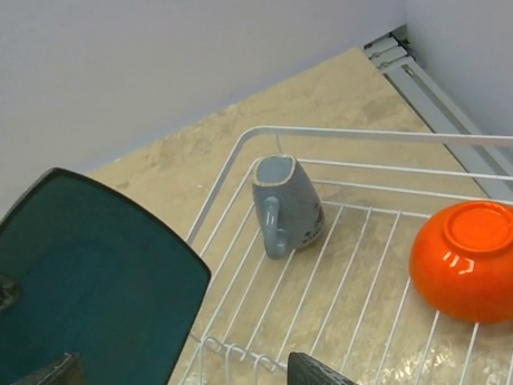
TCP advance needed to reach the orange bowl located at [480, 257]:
7.1 in.
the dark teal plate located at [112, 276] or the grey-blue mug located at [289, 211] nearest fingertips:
The dark teal plate.
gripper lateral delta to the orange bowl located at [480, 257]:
Right 9.1 in.
